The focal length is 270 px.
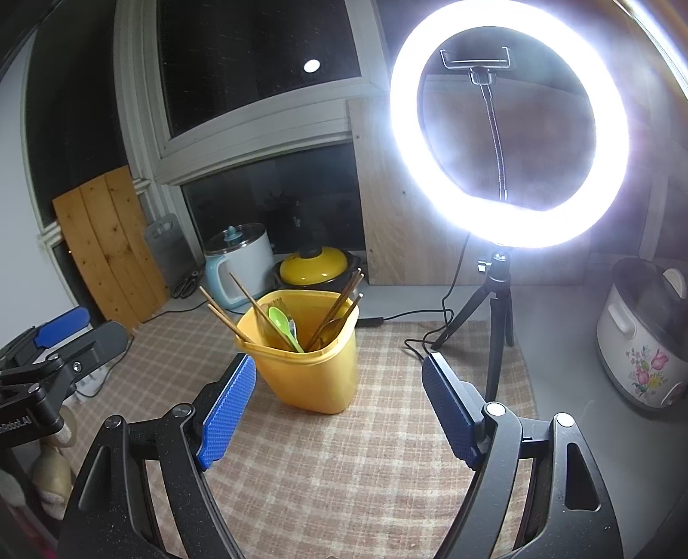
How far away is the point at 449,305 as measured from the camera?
1.630ft

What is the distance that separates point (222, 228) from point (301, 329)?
56.0 centimetres

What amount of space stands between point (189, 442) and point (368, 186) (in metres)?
0.517

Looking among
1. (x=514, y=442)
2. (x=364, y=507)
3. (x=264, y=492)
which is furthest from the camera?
(x=264, y=492)

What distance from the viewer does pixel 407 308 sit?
0.512 metres

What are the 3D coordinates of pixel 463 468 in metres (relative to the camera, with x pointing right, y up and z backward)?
(0.148, -0.217, -0.234)

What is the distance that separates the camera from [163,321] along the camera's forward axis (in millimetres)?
607

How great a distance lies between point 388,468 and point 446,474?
7.2cm

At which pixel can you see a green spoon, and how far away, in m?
[282, 323], 0.366 m

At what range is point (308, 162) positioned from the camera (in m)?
0.604

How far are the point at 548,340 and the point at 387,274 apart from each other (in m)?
0.368

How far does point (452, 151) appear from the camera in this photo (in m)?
0.424

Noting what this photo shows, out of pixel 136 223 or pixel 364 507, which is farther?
pixel 136 223

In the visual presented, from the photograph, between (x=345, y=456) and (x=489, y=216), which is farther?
(x=345, y=456)

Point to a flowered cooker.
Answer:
(649,339)

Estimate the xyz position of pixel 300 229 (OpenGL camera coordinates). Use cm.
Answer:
(-10.7, 15.6, -72.0)

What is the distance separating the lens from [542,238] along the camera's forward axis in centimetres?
19.2

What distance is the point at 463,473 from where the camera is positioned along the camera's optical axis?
22.8 centimetres

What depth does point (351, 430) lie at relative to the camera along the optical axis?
0.316m
